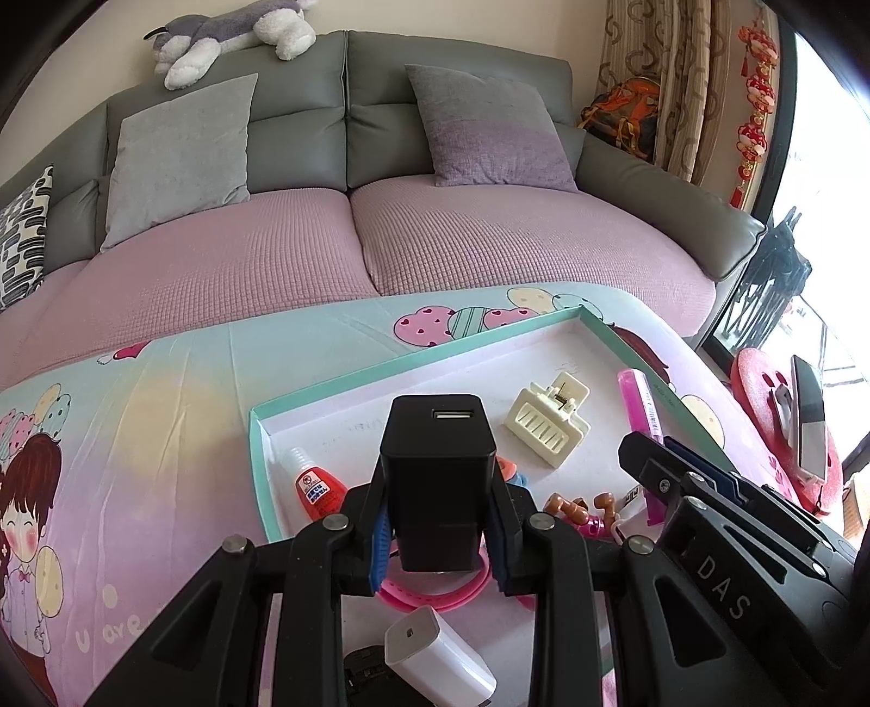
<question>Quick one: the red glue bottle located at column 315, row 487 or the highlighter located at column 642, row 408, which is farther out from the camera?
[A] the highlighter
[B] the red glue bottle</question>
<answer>B</answer>
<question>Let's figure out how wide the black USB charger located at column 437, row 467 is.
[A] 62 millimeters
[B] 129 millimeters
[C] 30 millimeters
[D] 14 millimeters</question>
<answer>C</answer>
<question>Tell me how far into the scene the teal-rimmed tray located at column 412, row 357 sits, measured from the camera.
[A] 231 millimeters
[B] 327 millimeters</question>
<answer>A</answer>
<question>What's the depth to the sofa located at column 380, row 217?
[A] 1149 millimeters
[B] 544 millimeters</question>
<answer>B</answer>
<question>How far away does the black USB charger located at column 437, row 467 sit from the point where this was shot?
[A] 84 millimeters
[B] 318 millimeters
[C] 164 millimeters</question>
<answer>A</answer>
